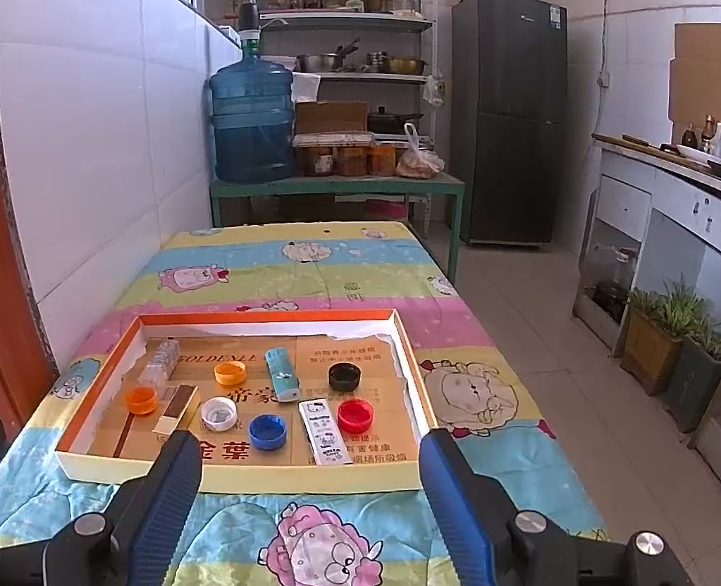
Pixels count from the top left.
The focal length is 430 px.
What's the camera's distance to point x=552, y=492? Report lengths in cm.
29.2 centimetres
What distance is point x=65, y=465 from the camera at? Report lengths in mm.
258 millimetres
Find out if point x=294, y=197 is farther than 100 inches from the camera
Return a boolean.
False
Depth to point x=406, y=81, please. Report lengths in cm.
224.1 centimetres
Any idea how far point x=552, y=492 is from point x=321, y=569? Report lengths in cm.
18.8 centimetres
